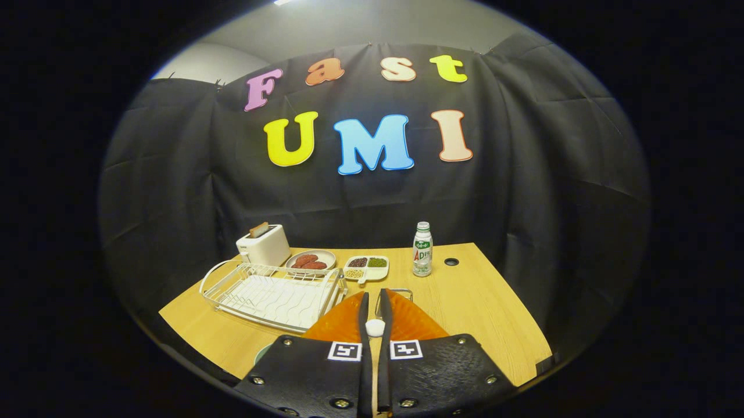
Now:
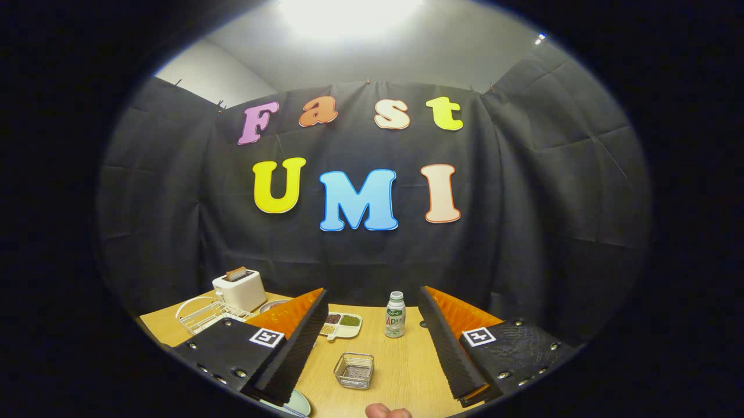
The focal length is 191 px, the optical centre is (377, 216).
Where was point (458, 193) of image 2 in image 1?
[468, 135]
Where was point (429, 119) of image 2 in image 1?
[434, 73]
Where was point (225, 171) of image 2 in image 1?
[234, 137]
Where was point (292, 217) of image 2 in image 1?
[309, 167]
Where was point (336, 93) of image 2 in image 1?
[340, 55]
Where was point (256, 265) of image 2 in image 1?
[276, 220]
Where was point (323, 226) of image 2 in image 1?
[341, 170]
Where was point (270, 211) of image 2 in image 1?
[286, 164]
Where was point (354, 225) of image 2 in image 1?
[372, 166]
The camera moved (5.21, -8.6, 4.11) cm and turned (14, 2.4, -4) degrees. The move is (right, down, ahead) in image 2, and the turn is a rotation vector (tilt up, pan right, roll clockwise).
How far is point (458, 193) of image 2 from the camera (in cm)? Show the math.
Match in image 1: (468, 135)
Lens distortion: too large to triangulate
Depth by eye ~ 81.4 cm
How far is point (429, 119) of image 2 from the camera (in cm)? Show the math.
Match in image 1: (434, 73)
Lens distortion: too large to triangulate
Depth by eye ~ 83.1 cm
